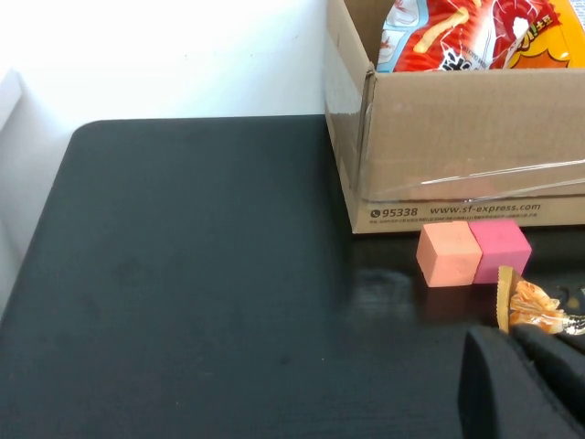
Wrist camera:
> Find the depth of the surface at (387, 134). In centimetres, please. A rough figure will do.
41 cm
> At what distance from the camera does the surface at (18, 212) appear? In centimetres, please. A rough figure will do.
70 cm
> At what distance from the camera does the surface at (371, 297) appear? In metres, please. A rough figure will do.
0.42 m
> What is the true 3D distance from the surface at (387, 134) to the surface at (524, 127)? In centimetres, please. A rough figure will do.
10 cm
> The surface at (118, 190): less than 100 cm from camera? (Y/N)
Y
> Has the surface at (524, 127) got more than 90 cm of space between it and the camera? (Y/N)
N
